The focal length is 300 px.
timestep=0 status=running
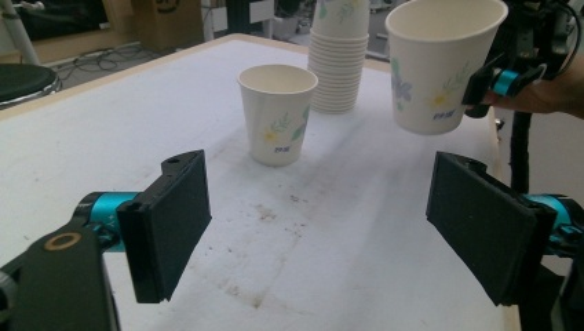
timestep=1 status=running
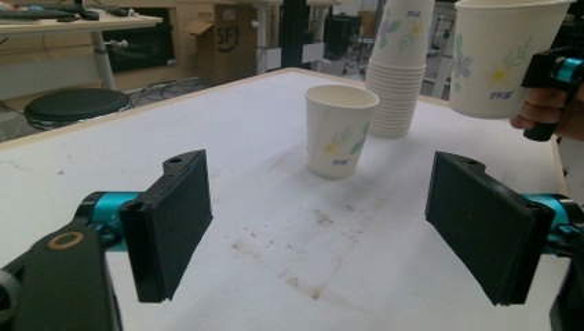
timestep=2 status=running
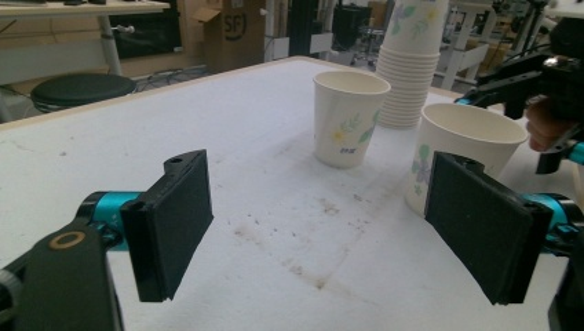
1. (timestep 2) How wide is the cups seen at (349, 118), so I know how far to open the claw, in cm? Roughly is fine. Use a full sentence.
To fit around the cups seen at (349, 118), the fingers should spread 6 cm.
